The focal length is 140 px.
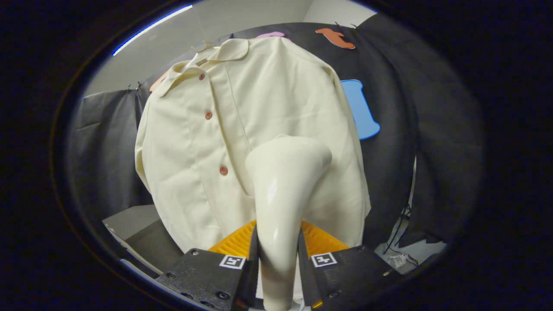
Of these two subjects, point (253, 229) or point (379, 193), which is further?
point (379, 193)

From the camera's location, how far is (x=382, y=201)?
487mm

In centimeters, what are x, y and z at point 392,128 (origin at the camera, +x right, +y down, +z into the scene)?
(48.0, -15.9, 44.4)

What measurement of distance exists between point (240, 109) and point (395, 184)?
67.0cm

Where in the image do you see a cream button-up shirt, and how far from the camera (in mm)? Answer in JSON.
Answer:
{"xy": [259, 112], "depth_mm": 180}

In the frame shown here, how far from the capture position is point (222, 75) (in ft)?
0.59

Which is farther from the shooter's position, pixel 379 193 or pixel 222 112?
pixel 379 193

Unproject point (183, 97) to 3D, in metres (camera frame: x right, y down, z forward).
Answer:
(-0.169, -0.127, 0.182)

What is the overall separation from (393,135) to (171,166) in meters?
0.72

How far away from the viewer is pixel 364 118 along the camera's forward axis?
47.4 cm

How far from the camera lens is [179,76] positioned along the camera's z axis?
0.17m

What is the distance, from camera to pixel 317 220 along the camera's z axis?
17.8 centimetres

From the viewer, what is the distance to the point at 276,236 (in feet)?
0.31

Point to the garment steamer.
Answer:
(281, 190)

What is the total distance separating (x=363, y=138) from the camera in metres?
0.49

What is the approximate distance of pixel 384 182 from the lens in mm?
477

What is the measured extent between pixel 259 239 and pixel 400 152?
651 millimetres

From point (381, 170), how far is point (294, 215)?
0.55 m

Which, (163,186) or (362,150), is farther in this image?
(362,150)
